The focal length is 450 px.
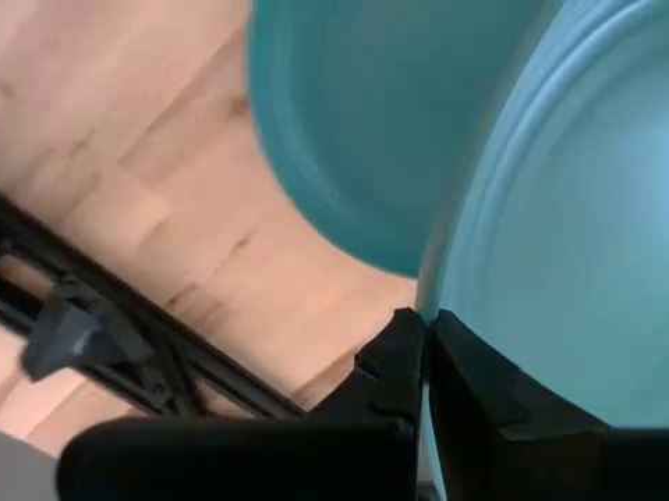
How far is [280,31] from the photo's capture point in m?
0.27

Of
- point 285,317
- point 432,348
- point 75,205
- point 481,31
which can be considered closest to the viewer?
point 432,348

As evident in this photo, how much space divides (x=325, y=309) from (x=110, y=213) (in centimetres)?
16.4

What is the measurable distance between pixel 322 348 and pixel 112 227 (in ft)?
0.58

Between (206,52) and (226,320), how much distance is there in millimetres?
189

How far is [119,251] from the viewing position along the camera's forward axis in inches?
12.72

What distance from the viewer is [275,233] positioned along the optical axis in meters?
0.32

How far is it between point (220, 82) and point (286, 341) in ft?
0.64

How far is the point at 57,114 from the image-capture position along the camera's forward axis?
0.28m

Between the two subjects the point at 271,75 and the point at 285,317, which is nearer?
the point at 271,75

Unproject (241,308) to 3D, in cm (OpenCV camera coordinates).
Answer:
(-6.9, 4.4, 34.7)

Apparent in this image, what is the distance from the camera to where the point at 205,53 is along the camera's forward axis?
0.27 metres

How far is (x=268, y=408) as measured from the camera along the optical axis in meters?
0.37

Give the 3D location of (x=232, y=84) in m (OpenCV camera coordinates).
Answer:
(-0.062, -0.101, 0.280)

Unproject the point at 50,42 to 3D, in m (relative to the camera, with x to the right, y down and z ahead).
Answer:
(-0.160, -0.118, 0.267)

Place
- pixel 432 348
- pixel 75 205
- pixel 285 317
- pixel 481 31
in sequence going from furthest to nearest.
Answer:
pixel 285 317, pixel 75 205, pixel 481 31, pixel 432 348

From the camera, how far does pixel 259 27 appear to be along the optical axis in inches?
10.43

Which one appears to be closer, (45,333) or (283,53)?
(283,53)

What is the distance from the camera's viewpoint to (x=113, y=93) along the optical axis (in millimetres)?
279

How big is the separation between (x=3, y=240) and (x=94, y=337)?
8.1cm

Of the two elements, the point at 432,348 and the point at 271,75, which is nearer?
the point at 432,348

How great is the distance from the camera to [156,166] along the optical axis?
0.30 metres

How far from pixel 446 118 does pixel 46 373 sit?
313 millimetres
